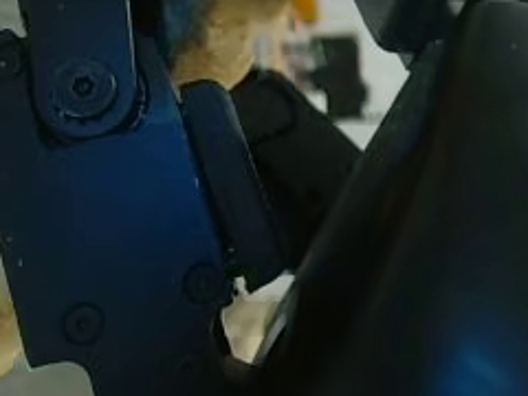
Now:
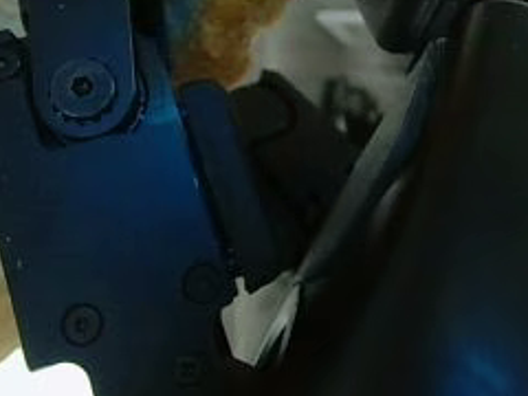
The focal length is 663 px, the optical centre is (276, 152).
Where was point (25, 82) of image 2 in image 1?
on the gripper
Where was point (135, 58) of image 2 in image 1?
on the gripper
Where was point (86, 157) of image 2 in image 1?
on the gripper
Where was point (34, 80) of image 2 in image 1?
on the gripper
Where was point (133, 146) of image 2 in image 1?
on the gripper
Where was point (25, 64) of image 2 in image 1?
on the gripper
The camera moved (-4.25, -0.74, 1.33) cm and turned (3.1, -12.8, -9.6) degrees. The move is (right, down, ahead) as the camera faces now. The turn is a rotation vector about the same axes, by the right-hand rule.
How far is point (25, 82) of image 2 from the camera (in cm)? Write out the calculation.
In image 1: it moves with the camera, so can't triangulate
Depth by eye ≈ 7.6 cm
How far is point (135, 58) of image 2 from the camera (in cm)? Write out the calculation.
In image 1: it moves with the camera, so can't triangulate
Depth by eye ≈ 7.5 cm
